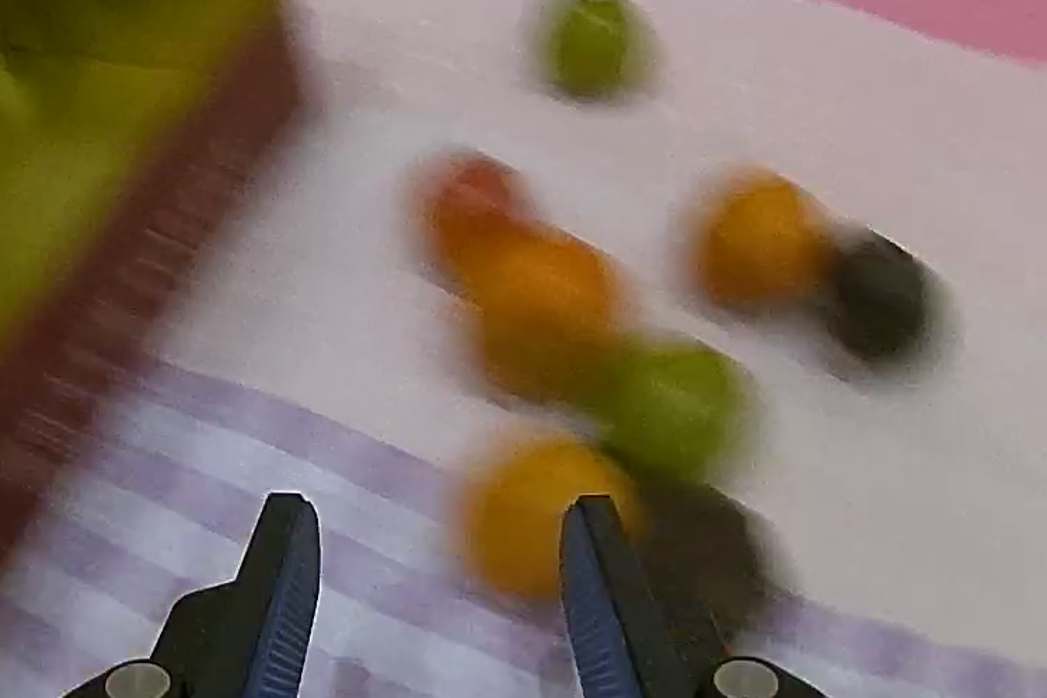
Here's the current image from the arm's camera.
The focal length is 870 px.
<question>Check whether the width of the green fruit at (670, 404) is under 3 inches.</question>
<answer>yep</answer>
